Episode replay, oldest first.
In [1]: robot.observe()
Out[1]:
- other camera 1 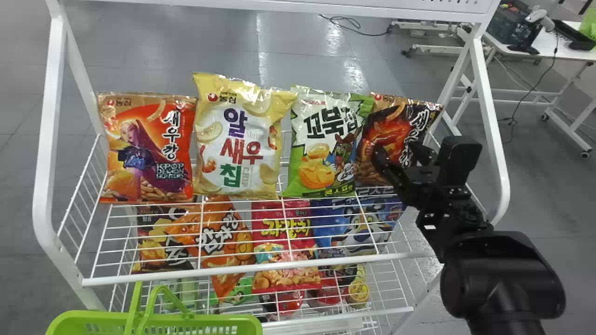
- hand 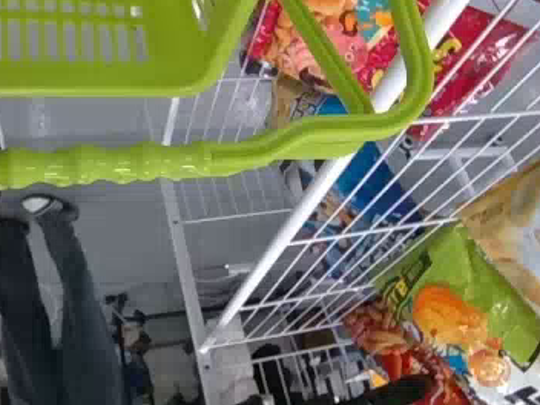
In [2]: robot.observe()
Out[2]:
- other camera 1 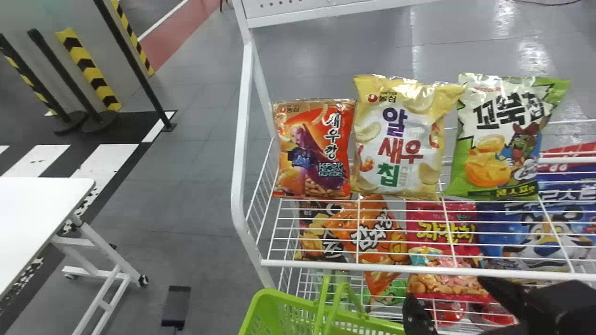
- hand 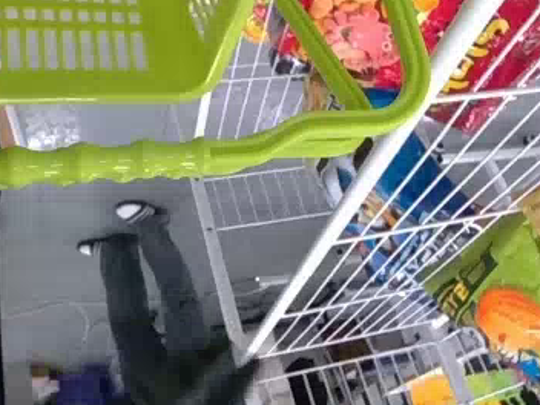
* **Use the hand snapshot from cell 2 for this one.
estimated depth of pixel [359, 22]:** 56.9 cm
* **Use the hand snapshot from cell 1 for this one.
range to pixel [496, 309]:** 50.9 cm
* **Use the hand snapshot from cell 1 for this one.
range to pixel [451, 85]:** 58.6 cm
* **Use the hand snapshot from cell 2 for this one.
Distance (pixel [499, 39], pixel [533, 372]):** 28.1 cm
